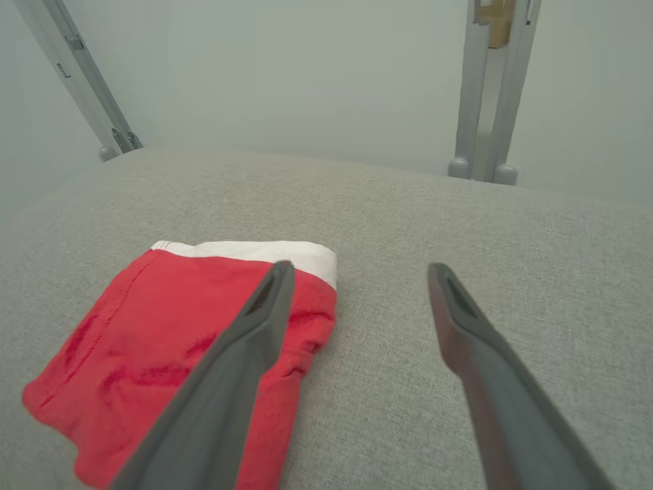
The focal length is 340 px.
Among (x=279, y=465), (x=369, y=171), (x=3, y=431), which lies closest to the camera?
(x=279, y=465)

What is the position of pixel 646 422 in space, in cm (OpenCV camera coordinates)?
(17.6, 9.8, 16.7)

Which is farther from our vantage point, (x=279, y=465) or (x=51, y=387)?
(x=51, y=387)

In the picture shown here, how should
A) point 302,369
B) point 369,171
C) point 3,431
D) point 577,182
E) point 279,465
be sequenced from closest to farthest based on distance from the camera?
point 279,465
point 302,369
point 3,431
point 369,171
point 577,182

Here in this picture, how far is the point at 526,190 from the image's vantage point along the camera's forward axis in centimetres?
35.2

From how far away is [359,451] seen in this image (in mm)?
187

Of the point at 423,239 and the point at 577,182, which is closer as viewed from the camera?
the point at 423,239

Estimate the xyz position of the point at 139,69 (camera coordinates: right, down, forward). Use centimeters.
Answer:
(-48.3, -45.6, 88.3)

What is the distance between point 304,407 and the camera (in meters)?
0.210

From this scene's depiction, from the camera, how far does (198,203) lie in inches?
15.97

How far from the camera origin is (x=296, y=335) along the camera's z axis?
0.687 feet

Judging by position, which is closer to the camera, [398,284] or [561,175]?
[398,284]

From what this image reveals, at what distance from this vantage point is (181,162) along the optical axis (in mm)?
517

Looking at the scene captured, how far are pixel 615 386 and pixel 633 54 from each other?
1.628ft

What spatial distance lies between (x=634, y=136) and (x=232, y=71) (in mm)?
776

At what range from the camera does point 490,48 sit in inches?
20.25

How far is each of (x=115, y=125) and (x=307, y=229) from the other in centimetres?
99.0

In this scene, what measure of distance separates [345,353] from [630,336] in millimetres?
187

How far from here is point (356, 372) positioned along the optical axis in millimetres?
219

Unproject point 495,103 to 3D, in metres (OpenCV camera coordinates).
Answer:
(0.293, -0.246, 0.560)

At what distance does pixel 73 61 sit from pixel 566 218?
1145 mm

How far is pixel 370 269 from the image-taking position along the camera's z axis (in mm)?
281

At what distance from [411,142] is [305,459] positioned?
2.016 feet
